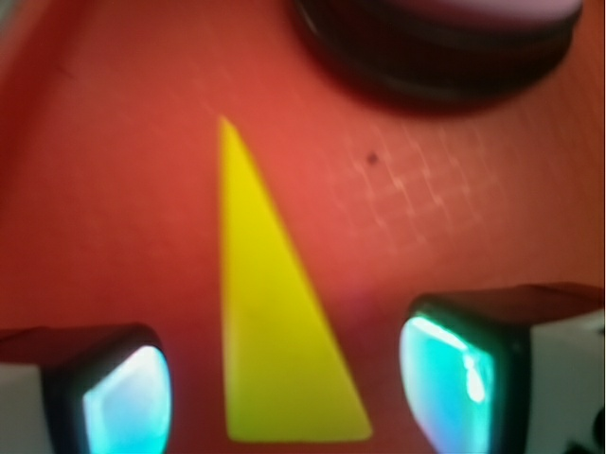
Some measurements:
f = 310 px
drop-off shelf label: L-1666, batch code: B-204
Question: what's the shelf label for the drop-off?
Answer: L-1666

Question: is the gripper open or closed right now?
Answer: it's open, with a gap between the two fingers.

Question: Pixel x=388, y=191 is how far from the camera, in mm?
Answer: Approximately 90 mm.

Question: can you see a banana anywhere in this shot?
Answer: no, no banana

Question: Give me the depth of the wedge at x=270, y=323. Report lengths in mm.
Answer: Roughly 89 mm from the viewpoint.

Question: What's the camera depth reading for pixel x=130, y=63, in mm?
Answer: Somewhere near 95 mm.

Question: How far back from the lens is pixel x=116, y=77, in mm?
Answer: 95 mm.

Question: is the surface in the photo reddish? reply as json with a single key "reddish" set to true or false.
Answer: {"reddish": true}

